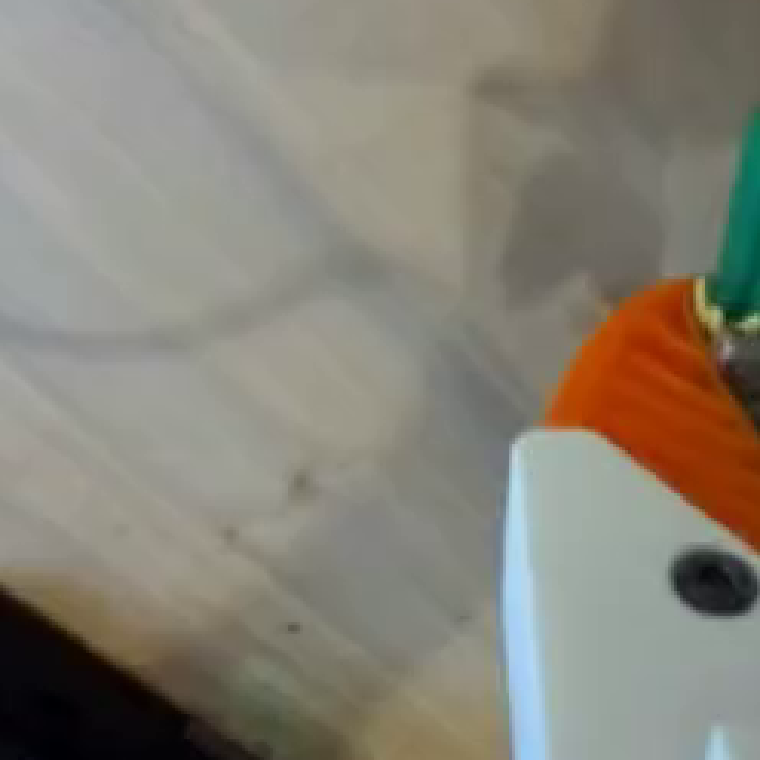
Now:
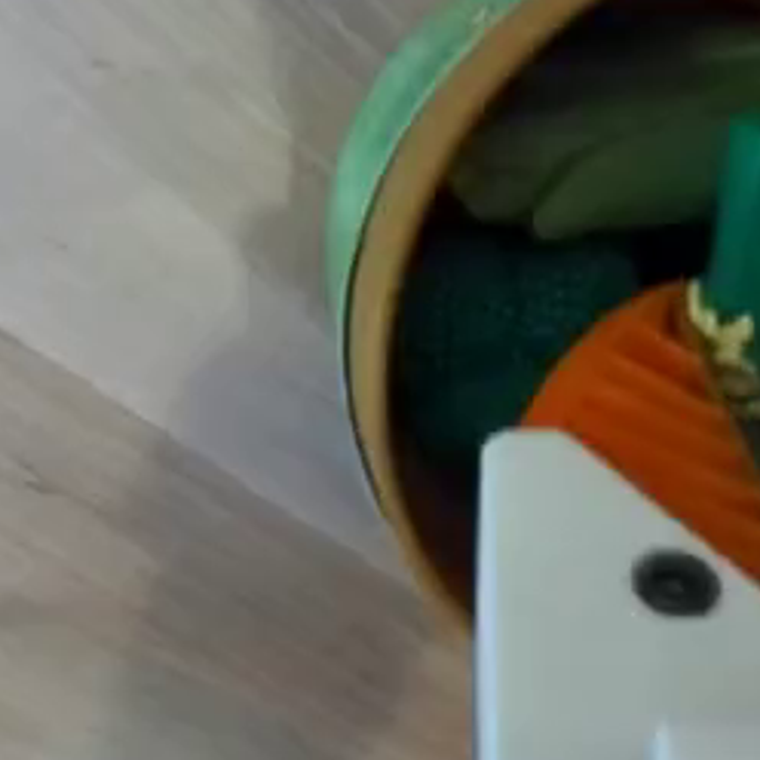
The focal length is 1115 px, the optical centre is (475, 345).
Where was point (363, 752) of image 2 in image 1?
out of view
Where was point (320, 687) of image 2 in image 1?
out of view
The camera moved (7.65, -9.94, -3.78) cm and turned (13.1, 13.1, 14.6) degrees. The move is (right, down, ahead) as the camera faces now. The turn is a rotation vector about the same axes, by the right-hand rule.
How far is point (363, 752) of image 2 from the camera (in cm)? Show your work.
Same point in image 1: out of view, so can't triangulate
Depth by eye ≈ 28.8 cm
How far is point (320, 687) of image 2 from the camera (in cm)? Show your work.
Same point in image 1: out of view, so can't triangulate
Depth by eye ≈ 28.0 cm
